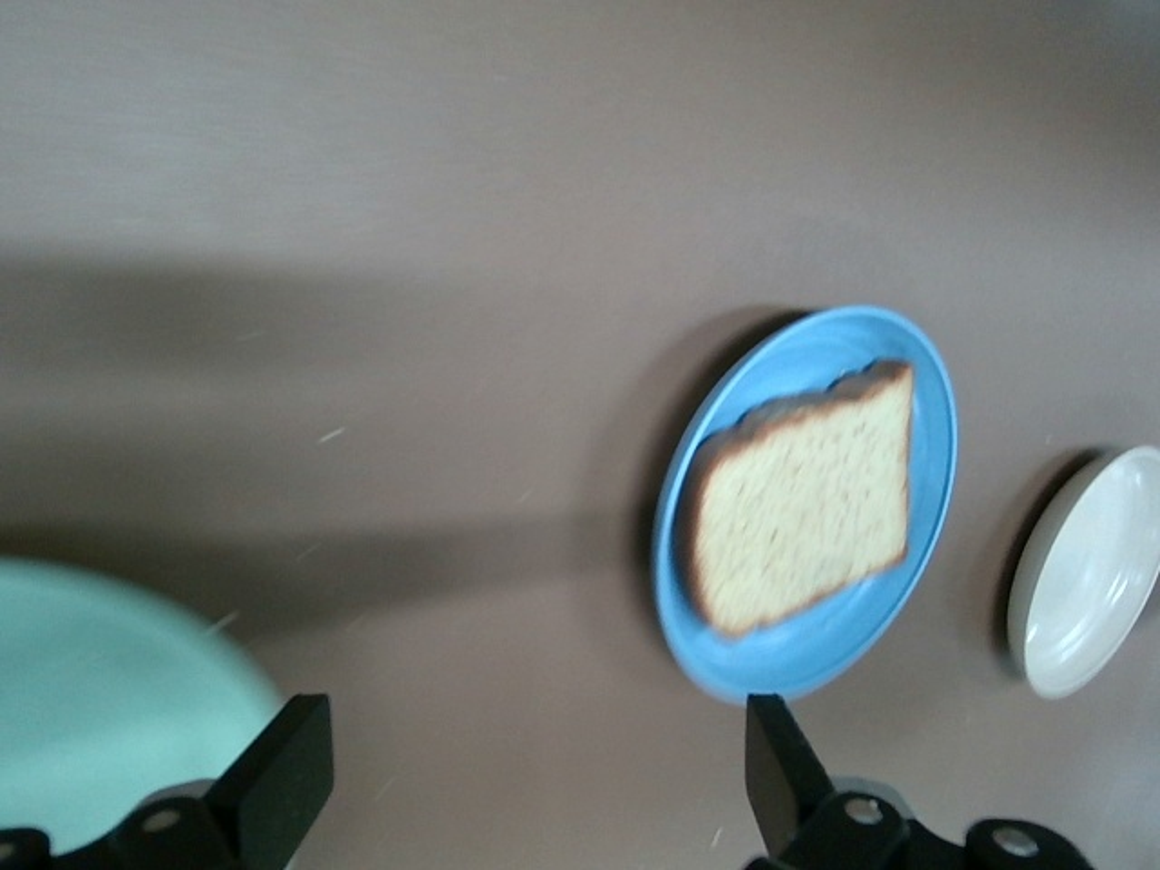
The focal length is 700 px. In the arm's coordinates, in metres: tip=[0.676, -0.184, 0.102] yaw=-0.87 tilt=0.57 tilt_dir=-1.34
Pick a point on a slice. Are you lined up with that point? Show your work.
Slice: pixel (794, 502)
Where the gripper would land: (404, 531)
Gap right in the image ≈ 0.176 m
Gap up in the image ≈ -0.024 m (measured parallel to the ground, though from here the point appears above the landing spot)
Image right, in the arm's axes = (cos(yaw), sin(yaw)) = (cos(-0.87), sin(-0.87)) = (0.645, -0.764)
Image up, in the arm's axes = (-sin(yaw), cos(yaw)) = (0.764, 0.645)
Move = gap right · image right + gap up · image up = 0.176 · (0.645, -0.764) + (-0.024) · (0.764, 0.645) = (0.095, -0.150) m
Goal = tip + move = (0.676, -0.184) + (0.095, -0.150) = (0.771, -0.334) m
Distance to move = √(0.095² + (-0.150)²) = 0.178 m
Lined up (within 0.02 m)? 0.178 ≥ 0.02, so no
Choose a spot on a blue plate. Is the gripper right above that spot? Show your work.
Blue plate: pixel (791, 657)
Where the gripper would land: (404, 531)
Gap right in the image ≈ 0.193 m
Gap up in the image ≈ -0.123 m
Image right, in the arm's axes = (cos(yaw), sin(yaw)) = (cos(-0.87), sin(-0.87)) = (0.645, -0.764)
Image up, in the arm's axes = (-sin(yaw), cos(yaw)) = (0.764, 0.645)
Move = gap right · image right + gap up · image up = 0.193 · (0.645, -0.764) + (-0.123) · (0.764, 0.645) = (0.031, -0.227) m
Goal = tip + move = (0.676, -0.184) + (0.031, -0.227) = (0.707, -0.411) m
Distance to move = √(0.031² + (-0.227)²) = 0.229 m
Lined up (within 0.02 m)? 0.229 ≥ 0.02, so no
